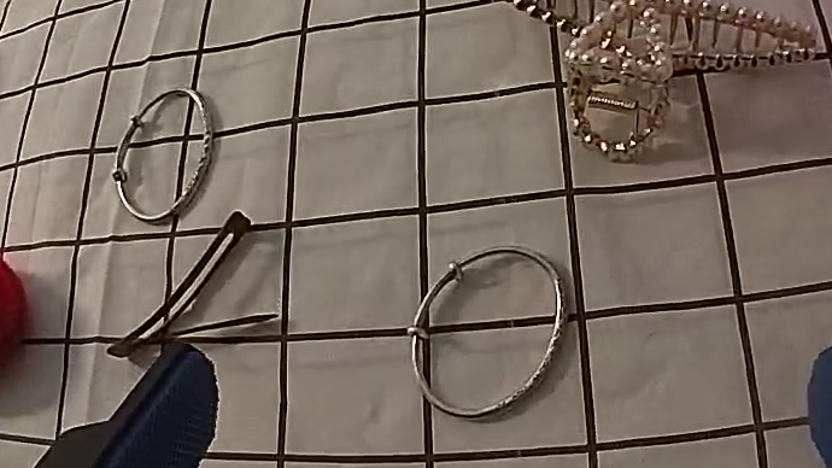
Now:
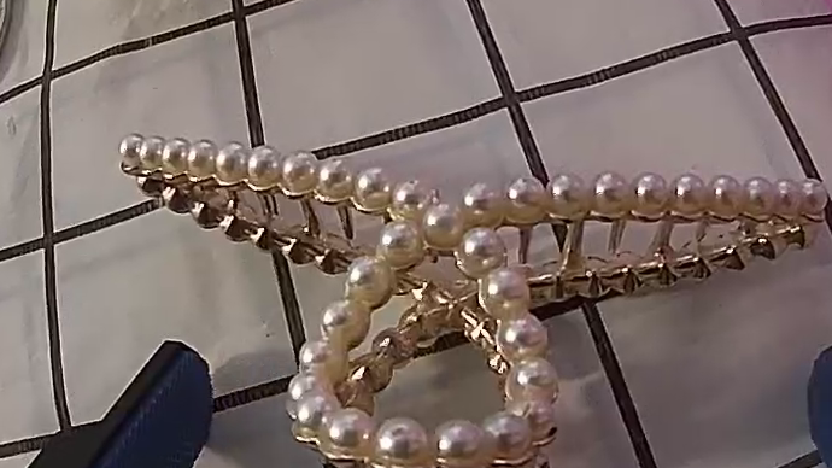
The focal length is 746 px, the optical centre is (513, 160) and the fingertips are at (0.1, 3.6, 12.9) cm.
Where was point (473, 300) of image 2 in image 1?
[643, 52]
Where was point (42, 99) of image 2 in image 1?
out of view
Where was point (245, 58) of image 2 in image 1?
out of view
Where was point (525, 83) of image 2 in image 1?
out of view
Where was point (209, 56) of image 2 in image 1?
out of view
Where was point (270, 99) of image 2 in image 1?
out of view
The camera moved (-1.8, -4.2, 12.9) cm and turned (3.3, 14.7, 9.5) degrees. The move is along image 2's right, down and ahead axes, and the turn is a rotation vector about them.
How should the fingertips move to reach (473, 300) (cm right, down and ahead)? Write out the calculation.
Match in image 1: (643, 52)
Lens distortion: small
Without the rotation = (643, 52) rotated by (-3.3, -14.7, -9.5) degrees = (435, 92)
Shift in y = 92 - 300 = -208 px
Pixels from centre = 92 - 160 = -68 px
Depth = (focal length · move down - pixels from centre · move ahead) / shift = (746 · (-4.2) - (-68) · 12.9) / (-208) = (-3133.2 - (-877.2)) / (-208) = -2256 / (-208) = 10.8 cm
Right of the camera = (x - centre x) · depth / focal length = (473 - 513) · 10.8 / 746 = -0.6 cm
Down from the camera = (y - centre y) · depth / focal length = (300 - 160) · 10.8 / 746 = 2.0 cm
Offset = (right, down, depth) - fingertips = (-0.6, 2.0, 10.8) - (0.1, 3.6, 12.9) = (-0.7, -1.6, -2.1) cm
Would the fingertips close on that exact spot? no
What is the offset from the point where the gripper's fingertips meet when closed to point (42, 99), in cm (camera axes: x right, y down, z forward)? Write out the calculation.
Match in image 1: out of view, so can't triangulate
Depth by eye ≈ 13.5 cm
Right of the camera ≈ -10.0 cm
Down from the camera ≈ -1.3 cm
Offset = (right, down, depth) - fingertips = (-10.0, -1.3, 13.5) - (0.1, 3.6, 12.9) = (-10.1, -4.9, 0.6) cm
Would the fingertips close on that exact spot? no
